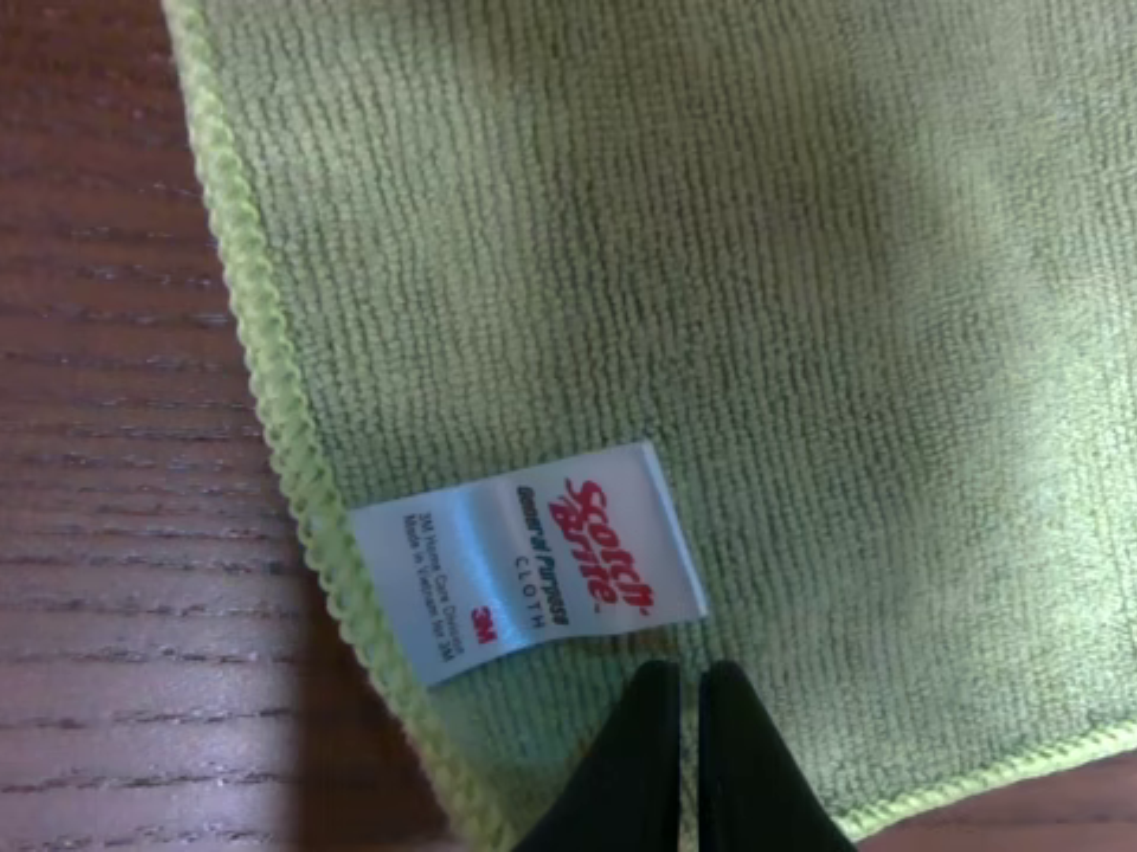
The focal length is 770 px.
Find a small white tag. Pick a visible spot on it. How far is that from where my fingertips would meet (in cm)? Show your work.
Where the fingertips would meet: pixel (676, 699), depth ≈ 9.5 cm
Small white tag: pixel (527, 557), depth ≈ 9.2 cm
Ahead = object depth − fingertip depth = 9.2 − 9.5 = -0.3 cm
Right of the fingertips ≈ -1.8 cm
Down from the fingertips ≈ -1.8 cm
Distance = √(ahead² + right² + down²) = √((-0.3)² + (-1.8)² + (-1.8)²) = 2.6 cm
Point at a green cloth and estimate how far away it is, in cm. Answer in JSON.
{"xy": [970, 259], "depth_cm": 10.6}
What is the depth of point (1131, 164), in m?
0.11
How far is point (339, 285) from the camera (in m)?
0.09
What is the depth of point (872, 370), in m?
0.10
